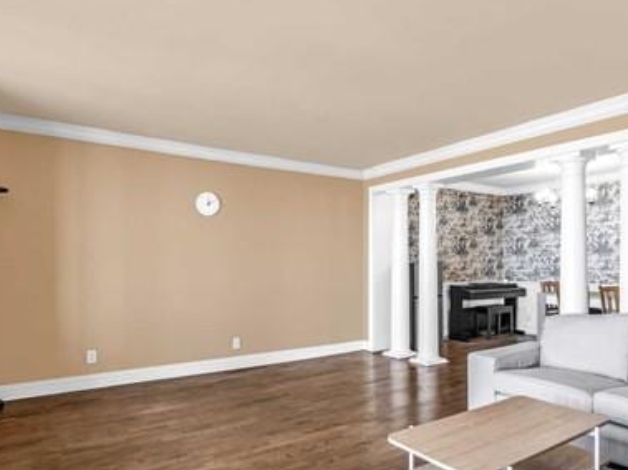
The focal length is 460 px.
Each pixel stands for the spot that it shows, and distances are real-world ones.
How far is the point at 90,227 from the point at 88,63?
202 centimetres

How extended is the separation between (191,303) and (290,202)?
164 cm

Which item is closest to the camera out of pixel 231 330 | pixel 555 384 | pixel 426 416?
pixel 555 384

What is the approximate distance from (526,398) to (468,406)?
3.46 ft

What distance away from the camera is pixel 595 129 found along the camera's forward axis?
337 cm

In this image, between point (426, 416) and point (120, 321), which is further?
point (120, 321)

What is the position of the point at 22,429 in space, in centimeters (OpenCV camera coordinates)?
(-205, 141, 367)

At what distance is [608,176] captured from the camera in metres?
6.14

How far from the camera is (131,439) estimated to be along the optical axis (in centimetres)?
341

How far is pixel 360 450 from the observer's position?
9.68ft

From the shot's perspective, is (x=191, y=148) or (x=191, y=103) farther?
(x=191, y=148)

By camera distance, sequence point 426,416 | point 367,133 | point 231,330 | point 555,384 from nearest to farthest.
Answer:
point 555,384 → point 426,416 → point 367,133 → point 231,330

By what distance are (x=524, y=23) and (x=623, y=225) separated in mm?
1921

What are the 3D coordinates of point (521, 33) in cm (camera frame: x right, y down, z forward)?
(114, -111, 236)

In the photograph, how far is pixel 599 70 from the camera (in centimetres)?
272

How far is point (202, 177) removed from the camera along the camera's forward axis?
5.27 m

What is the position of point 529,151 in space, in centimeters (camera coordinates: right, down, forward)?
(197, -76, 391)

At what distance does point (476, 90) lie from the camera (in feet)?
10.4

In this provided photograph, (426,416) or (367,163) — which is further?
(367,163)

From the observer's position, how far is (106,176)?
4853mm

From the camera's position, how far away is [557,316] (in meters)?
3.25

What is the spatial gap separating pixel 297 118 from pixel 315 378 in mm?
2643

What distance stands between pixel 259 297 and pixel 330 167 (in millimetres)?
1876
